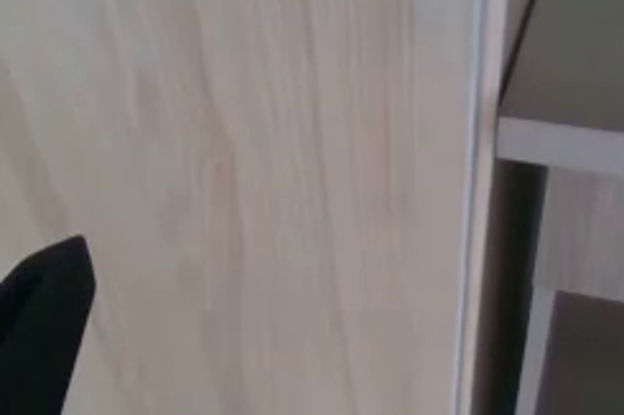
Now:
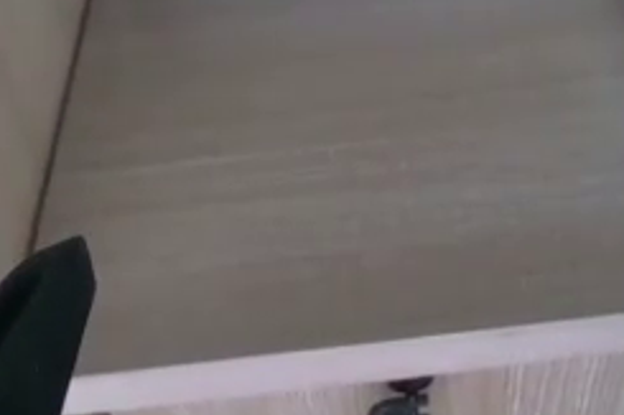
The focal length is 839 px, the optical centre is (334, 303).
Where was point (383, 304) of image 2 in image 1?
out of view
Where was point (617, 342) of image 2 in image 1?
out of view
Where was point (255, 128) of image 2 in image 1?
out of view
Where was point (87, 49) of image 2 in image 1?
out of view
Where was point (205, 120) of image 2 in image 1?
out of view
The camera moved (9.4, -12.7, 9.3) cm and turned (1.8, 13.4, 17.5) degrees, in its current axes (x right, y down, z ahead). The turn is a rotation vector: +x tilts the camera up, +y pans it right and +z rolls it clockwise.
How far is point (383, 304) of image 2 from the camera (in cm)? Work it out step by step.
Match in image 1: out of view, so can't triangulate
Depth ≈ 37.0 cm
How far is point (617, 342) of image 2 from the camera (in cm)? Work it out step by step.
Match in image 1: out of view, so can't triangulate
Depth ≈ 36.6 cm
